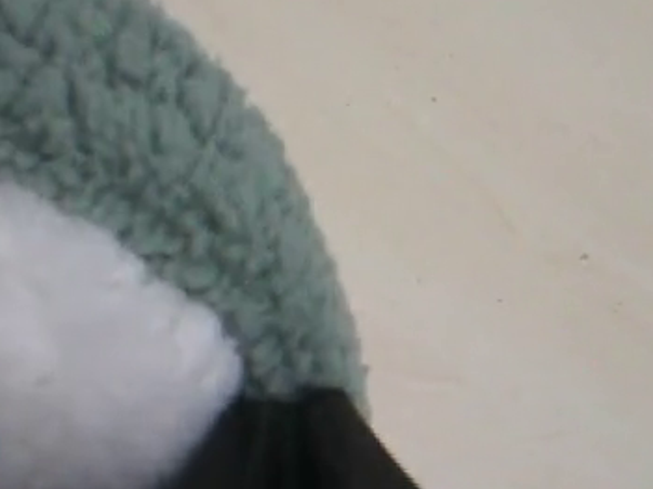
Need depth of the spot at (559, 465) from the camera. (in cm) about 35.1 cm
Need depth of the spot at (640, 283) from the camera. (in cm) about 38.1 cm
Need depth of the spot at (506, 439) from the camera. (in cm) about 34.2 cm
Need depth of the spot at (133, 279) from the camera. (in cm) about 10.8 cm
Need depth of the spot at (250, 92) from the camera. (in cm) about 31.3 cm
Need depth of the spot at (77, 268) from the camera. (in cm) about 10.5 cm
